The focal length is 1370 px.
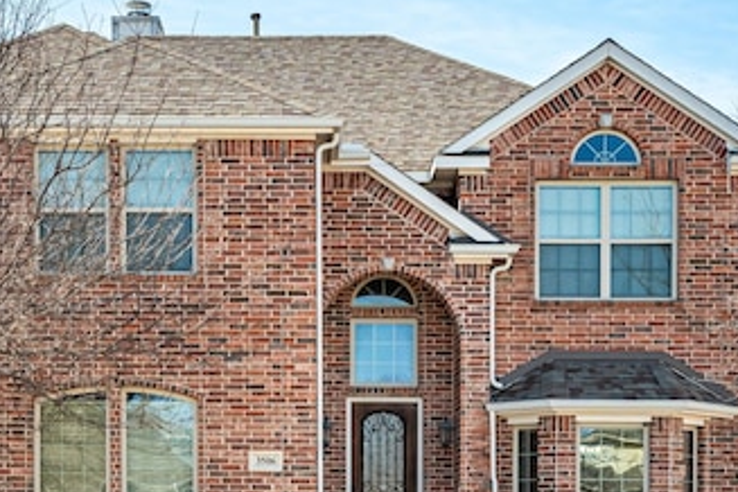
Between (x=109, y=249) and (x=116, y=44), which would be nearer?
(x=109, y=249)

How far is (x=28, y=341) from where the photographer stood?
13118 millimetres

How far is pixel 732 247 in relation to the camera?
18.1m

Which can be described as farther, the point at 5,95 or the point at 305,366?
the point at 305,366

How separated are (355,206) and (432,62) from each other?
17.9 feet

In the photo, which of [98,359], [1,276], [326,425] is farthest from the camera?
[326,425]

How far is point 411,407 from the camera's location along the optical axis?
688 inches

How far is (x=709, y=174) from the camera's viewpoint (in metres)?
18.1

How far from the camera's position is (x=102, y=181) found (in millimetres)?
14571

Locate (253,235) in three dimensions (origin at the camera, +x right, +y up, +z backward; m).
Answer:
(-1.34, 0.12, -15.97)

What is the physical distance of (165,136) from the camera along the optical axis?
15.7 metres

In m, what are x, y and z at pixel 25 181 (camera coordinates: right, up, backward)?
(-3.82, 0.72, -15.06)

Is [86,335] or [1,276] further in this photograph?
[86,335]

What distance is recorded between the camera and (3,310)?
1199 centimetres

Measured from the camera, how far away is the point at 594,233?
59.4ft

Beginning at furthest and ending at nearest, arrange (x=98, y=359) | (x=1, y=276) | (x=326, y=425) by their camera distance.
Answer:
(x=326, y=425) → (x=98, y=359) → (x=1, y=276)

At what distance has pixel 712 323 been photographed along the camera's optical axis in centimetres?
1805

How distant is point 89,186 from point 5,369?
263 cm

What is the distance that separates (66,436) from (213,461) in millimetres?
1778

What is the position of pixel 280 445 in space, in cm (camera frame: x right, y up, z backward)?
(-102, -232, -1585)

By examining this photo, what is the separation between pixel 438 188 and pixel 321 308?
3.18 m

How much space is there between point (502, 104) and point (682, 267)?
3844mm

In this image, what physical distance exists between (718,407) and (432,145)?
5.14 meters
